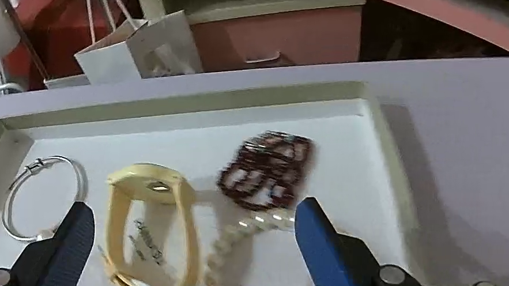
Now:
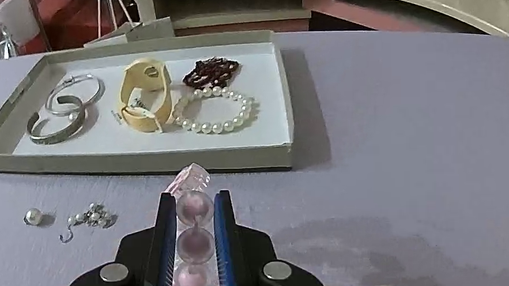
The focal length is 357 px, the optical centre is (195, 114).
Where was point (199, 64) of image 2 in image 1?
[245, 149]
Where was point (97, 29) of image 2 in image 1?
[89, 31]
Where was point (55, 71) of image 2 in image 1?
[18, 140]
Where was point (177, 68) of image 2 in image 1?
[205, 144]
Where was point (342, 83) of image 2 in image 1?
[475, 182]
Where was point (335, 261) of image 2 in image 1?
out of view
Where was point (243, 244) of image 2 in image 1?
on the gripper
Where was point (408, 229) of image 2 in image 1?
out of view
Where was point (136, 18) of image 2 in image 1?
[139, 14]
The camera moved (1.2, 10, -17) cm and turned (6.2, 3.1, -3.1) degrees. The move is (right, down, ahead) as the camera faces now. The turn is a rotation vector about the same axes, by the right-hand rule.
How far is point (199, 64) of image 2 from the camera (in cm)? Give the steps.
Same point in image 1: (245, 149)
Lens distortion: small
Corrected for the turn = (245, 149) rotated by (-6.2, -3.1, 3.1) degrees = (223, 190)
Shift in y = 190 - 64 = 126 px
Pixels from centre = 190 - 114 = 76 px
Depth = (focal length · move down - pixels from centre · move ahead) / shift = (357 · 10 - 76 · (-17)) / 126 = (3570 - (-1292)) / 126 = 4862 / 126 = 38.6 cm
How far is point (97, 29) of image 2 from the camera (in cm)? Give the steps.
Same point in image 1: (89, 31)
Lens distortion: too large to triangulate
Depth ≈ 76.3 cm
